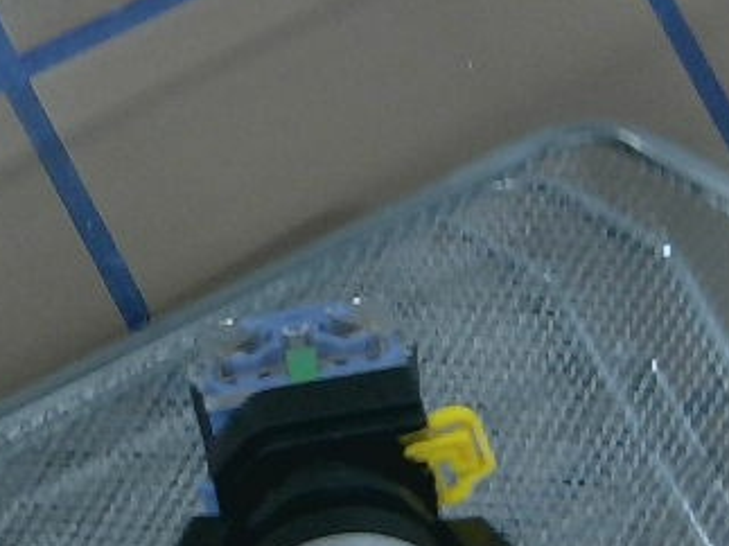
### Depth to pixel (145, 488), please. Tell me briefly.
The range from the camera to pixel (145, 488) is 36.6 centimeters.

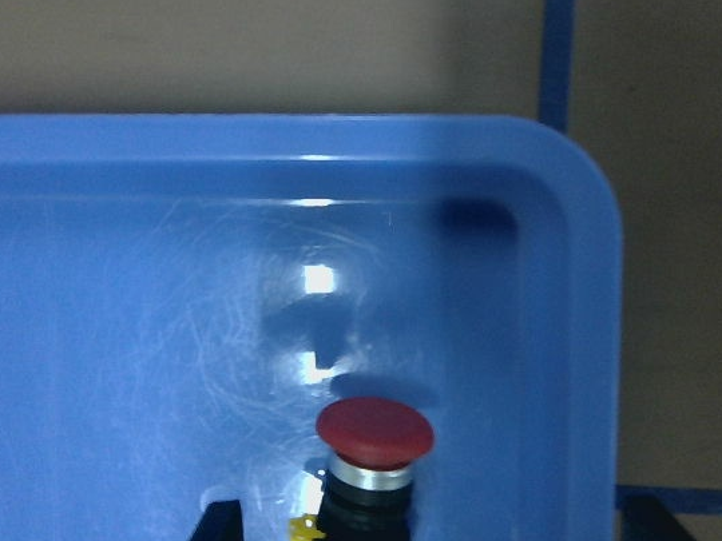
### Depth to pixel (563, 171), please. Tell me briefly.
The range from the camera to pixel (563, 171) is 17.9 centimeters.

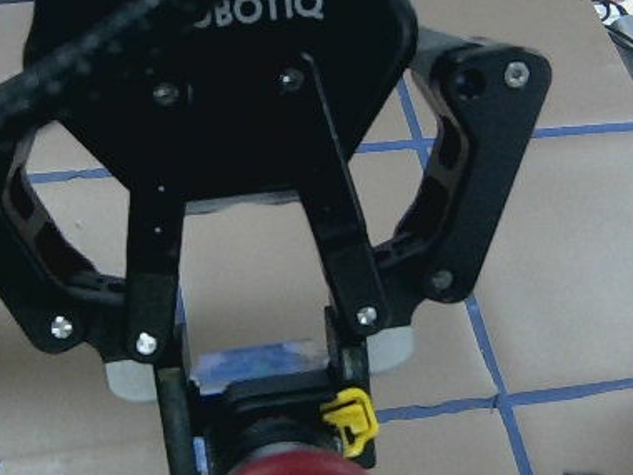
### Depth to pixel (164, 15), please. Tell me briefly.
The range from the camera to pixel (164, 15) is 13.5 centimeters.

